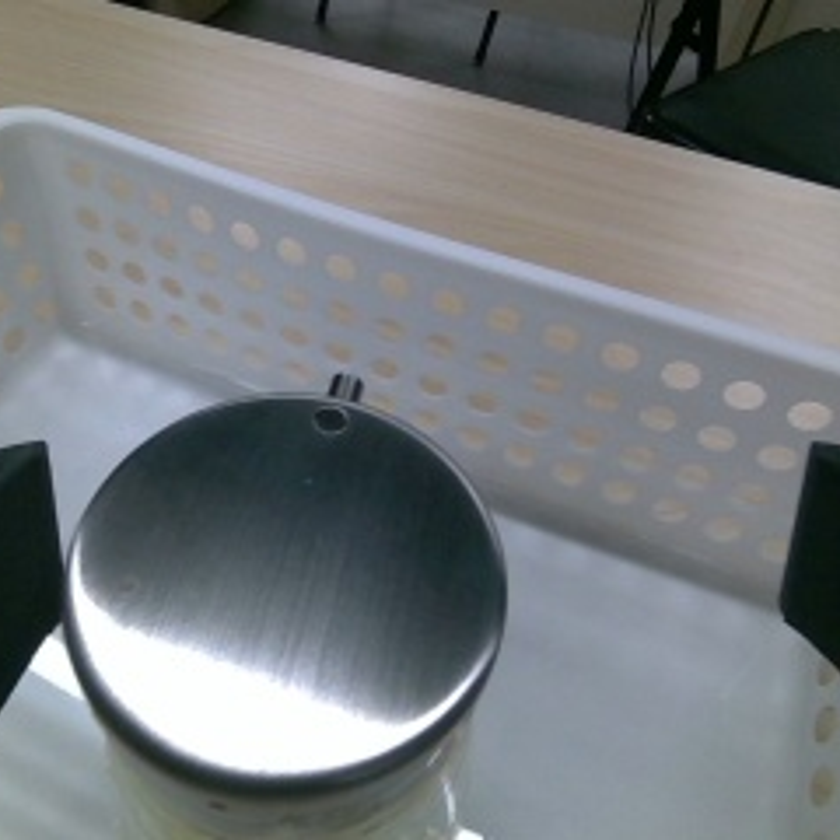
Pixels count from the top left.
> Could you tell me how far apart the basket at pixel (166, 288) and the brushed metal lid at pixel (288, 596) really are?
0.161 meters
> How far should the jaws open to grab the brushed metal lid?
0.049 meters
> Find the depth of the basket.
0.226 meters
